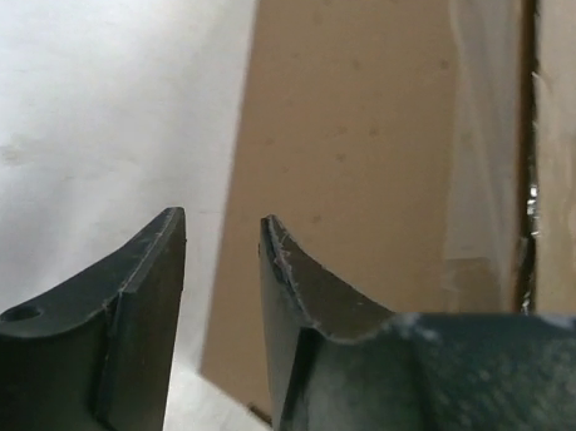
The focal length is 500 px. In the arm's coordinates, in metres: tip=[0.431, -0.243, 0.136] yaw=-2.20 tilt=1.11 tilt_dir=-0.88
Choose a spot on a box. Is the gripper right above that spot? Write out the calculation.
Box: pixel (365, 112)
Where the gripper would land: (127, 234)
Error right in the picture ≈ 0.061 m
Error up in the picture ≈ 0.044 m
Picture right, in the arm's axes = (cos(yaw), sin(yaw)) = (cos(-2.20), sin(-2.20)) = (-0.589, -0.808)
Picture up, in the arm's axes = (-sin(yaw), cos(yaw)) = (0.808, -0.589)
Move = error right × picture right + error up × picture up = 0.061 × (-0.589, -0.808) + 0.044 × (0.808, -0.589) = (0.000, -0.075) m
Target = tip + move = (0.431, -0.243) + (0.000, -0.075) = (0.431, -0.318) m
Length of the move = √(0.000² + (-0.075)²) = 0.075 m
Lined up (within 0.02 m)? 0.075 ≥ 0.02, so no
